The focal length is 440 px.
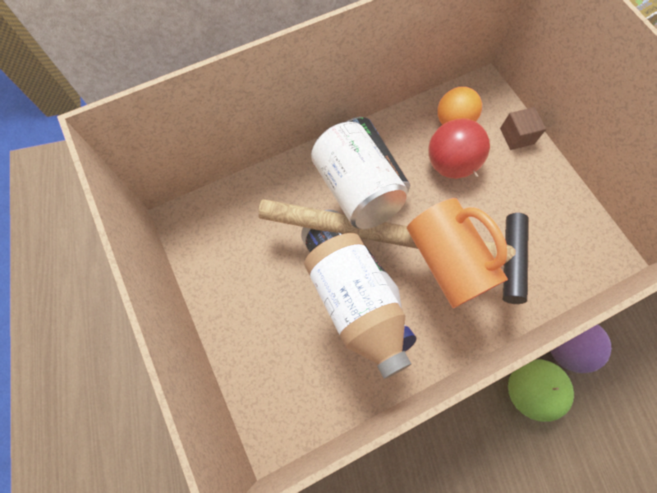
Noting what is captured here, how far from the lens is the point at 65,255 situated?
618 mm

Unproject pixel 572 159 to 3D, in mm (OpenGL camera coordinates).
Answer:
(361, 128, -658)

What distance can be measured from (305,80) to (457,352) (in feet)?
1.30

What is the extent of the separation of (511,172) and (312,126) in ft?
0.99

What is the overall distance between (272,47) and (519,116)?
14.91 inches

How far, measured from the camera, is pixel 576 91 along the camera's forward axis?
0.60 m

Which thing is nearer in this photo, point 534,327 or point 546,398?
point 546,398

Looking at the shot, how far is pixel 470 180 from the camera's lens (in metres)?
0.66

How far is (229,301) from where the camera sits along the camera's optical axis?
59.4 cm

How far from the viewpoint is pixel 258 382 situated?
0.56 metres

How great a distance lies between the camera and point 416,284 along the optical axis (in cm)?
60.3

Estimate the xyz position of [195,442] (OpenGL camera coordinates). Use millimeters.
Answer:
(-111, -163, -368)

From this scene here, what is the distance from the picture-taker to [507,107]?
2.295 ft

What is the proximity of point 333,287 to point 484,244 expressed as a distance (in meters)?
0.18

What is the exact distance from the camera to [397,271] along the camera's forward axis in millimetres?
609

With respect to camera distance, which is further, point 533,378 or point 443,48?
point 443,48

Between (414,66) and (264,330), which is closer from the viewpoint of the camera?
(264,330)
